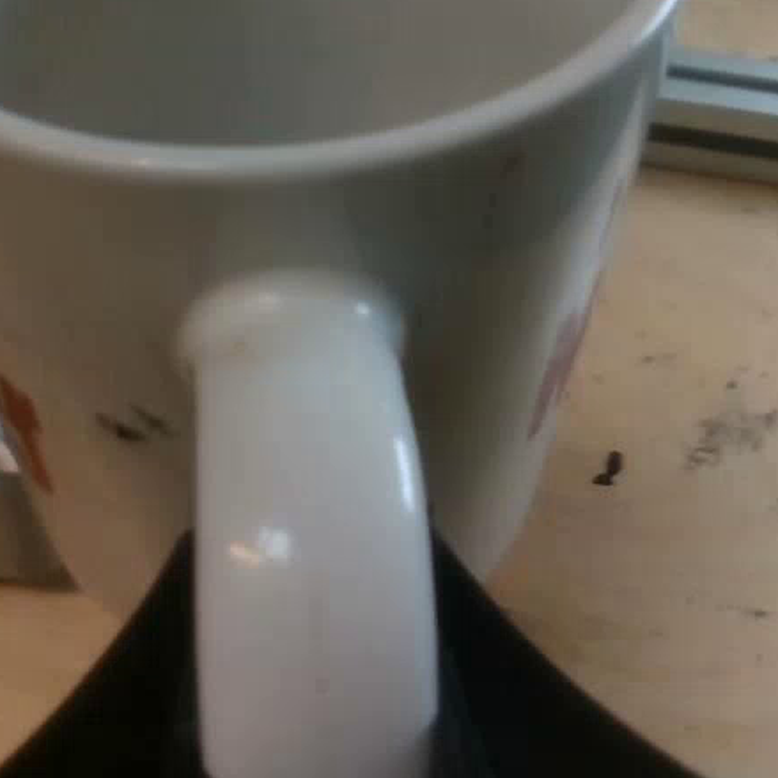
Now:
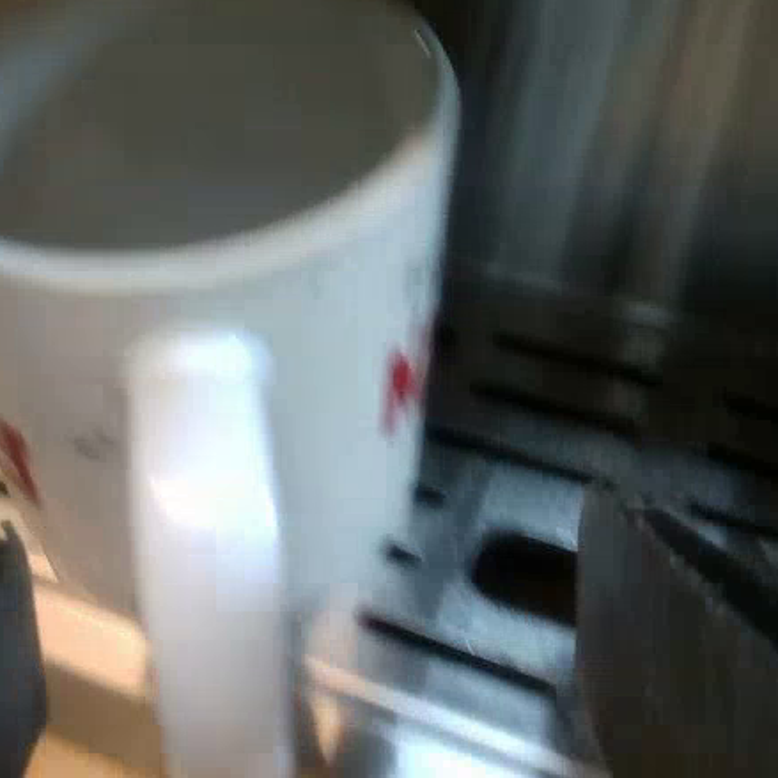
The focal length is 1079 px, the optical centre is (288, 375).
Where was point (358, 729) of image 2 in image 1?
out of view
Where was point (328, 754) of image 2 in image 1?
out of view
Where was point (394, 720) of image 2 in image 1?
out of view
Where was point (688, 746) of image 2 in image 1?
on the gripper
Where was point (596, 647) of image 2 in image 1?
on the gripper
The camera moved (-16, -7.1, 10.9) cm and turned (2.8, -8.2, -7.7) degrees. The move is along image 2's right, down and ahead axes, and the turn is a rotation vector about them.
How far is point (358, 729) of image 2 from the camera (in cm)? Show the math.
Same point in image 1: out of view, so can't triangulate
Depth ≈ 18.7 cm
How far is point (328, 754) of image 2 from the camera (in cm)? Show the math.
Same point in image 1: out of view, so can't triangulate
Depth ≈ 18.5 cm
